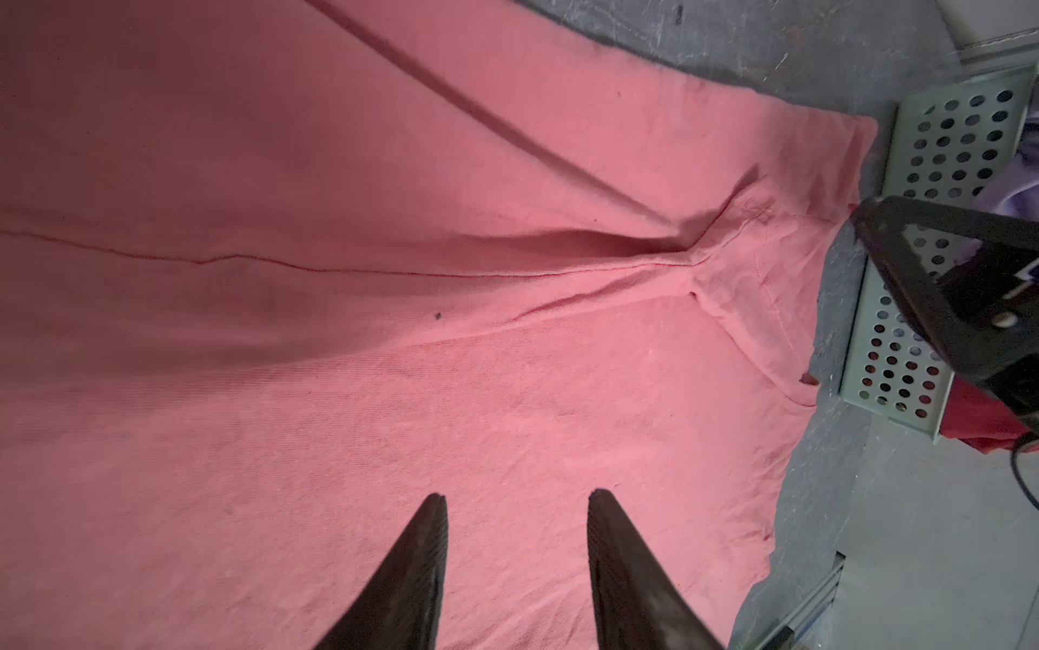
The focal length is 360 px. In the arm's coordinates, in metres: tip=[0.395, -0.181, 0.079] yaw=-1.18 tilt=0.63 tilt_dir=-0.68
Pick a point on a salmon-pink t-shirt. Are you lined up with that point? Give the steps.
Salmon-pink t-shirt: at (393, 168)
Going straight down, the gripper lands at: (430, 419)
Gap right in the image ≈ -0.010 m
Gap up in the image ≈ 0.089 m
Image right, in the arm's axes = (cos(yaw), sin(yaw)) = (cos(-1.18), sin(-1.18)) = (0.381, -0.925)
Image up, in the arm's axes = (-sin(yaw), cos(yaw)) = (0.925, 0.381)
Move = gap right * image right + gap up * image up = -0.010 * (0.381, -0.925) + 0.089 * (0.925, 0.381) = (0.079, 0.043) m
Goal = tip + move = (0.395, -0.181) + (0.079, 0.043) = (0.474, -0.138) m
Length of the move = sqrt(0.079^2 + 0.043^2) = 0.090 m
Lined up (within 0.02 m)? 0.090 >= 0.02, so no
